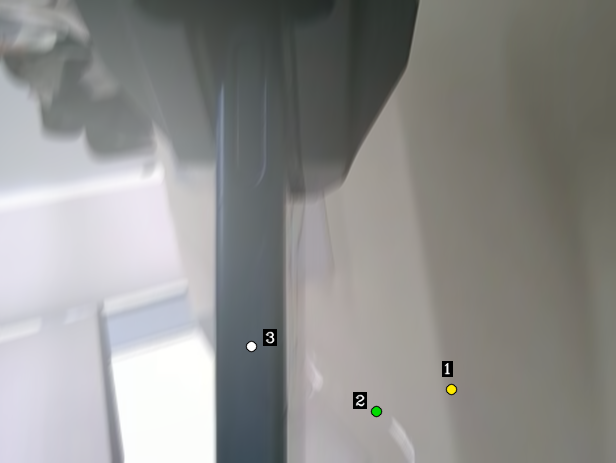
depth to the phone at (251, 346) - 6.4 cm
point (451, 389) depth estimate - 18.9 cm
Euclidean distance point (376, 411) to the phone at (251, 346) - 21.2 cm
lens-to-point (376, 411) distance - 25.8 cm
